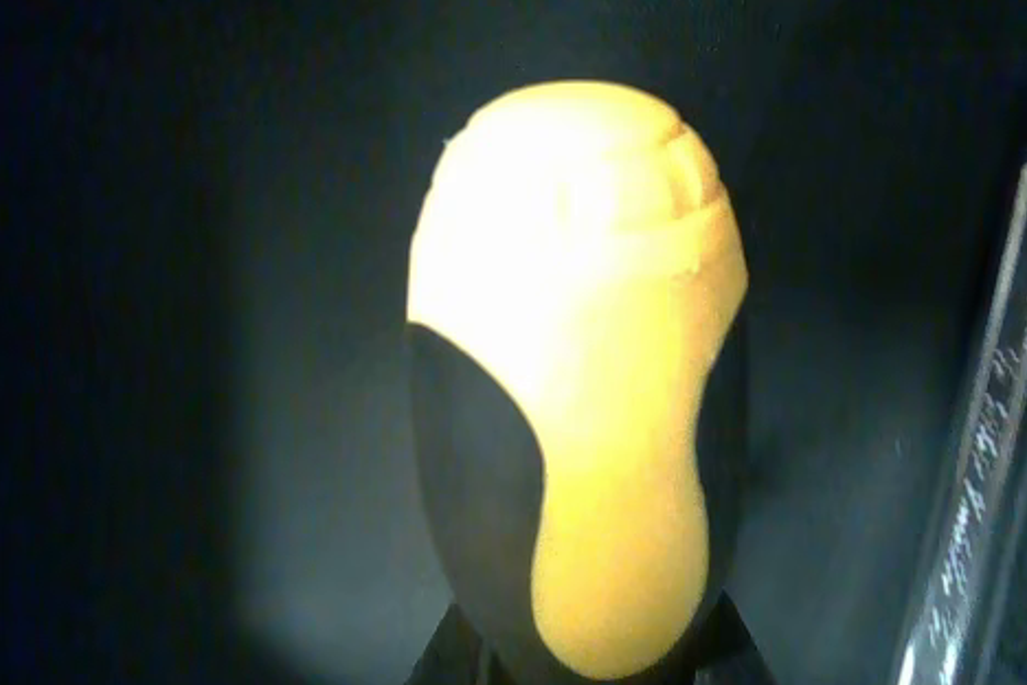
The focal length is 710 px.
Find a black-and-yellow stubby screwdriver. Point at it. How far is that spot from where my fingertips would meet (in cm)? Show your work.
Where the fingertips would meet: pixel (589, 626), depth: about 9.5 cm
Black-and-yellow stubby screwdriver: pixel (580, 277), depth: about 5.8 cm
Forward = object depth - fingertip depth = 5.8 - 9.5 = -3.7 cm
Right of the fingertips: about -0.1 cm
Down from the fingertips: about -4.2 cm
Straight-line distance = sqrt(forward^2 + right^2 + down^2) = sqrt((-3.7)^2 + (-0.1)^2 + (-4.2)^2) = 5.6 cm
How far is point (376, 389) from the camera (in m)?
0.117
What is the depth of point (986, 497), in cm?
11.9
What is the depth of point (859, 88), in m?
0.113
